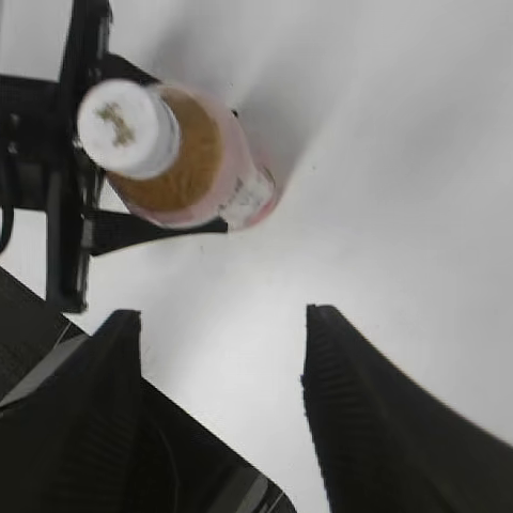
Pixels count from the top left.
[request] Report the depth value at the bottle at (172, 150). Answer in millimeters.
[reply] Around 196 millimeters.
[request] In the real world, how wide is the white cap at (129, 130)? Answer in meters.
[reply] Around 0.036 meters.
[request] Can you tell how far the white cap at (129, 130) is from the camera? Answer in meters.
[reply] Around 0.178 meters.
